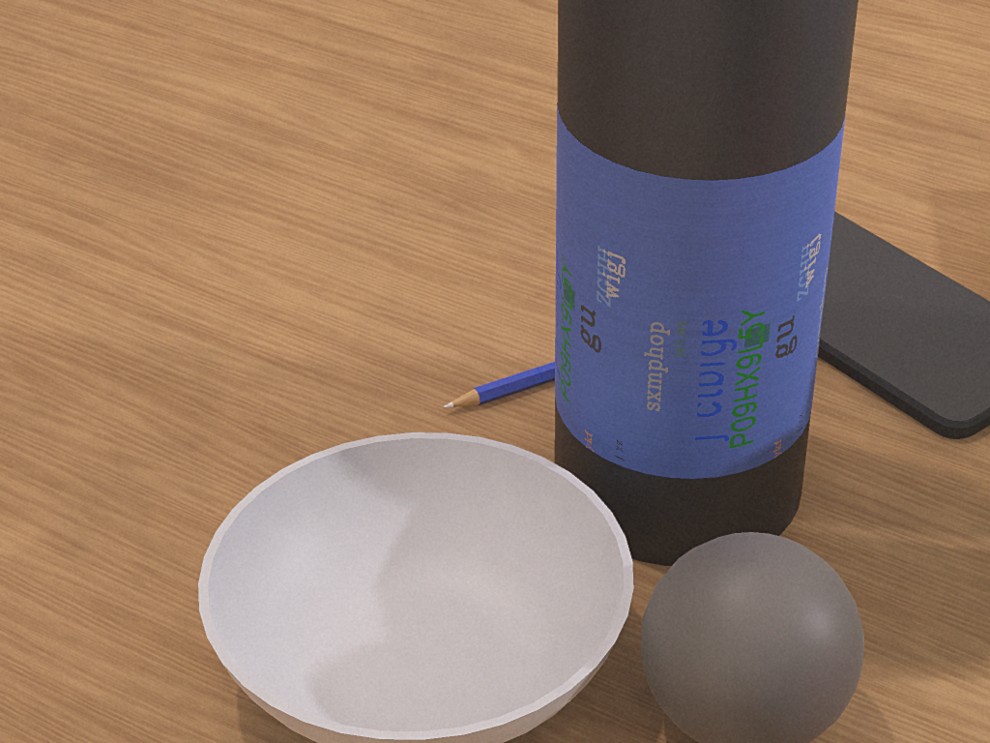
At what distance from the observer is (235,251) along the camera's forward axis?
2.637ft

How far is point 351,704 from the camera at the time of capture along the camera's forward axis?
60.1 centimetres

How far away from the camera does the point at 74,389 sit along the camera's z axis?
733 mm

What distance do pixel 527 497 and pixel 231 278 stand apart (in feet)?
0.679

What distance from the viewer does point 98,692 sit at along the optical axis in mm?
612

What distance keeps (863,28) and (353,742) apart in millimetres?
533

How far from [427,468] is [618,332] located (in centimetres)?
8.9

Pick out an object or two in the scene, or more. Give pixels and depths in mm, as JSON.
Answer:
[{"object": "ball", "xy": [752, 641], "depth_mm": 546}]

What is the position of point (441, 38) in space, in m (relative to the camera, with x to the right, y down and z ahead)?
(-0.026, -0.164, 0.945)

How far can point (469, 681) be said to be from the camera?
608 millimetres

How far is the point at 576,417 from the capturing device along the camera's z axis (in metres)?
0.639

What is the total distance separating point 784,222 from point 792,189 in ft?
0.036

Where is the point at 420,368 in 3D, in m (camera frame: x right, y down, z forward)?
(-0.029, -0.001, 0.740)

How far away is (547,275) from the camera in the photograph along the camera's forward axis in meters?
0.787

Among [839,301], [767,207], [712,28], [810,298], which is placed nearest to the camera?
[712,28]

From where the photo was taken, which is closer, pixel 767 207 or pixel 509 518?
pixel 767 207

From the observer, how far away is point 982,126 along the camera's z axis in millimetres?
874

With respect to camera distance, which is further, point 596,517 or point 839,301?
point 839,301
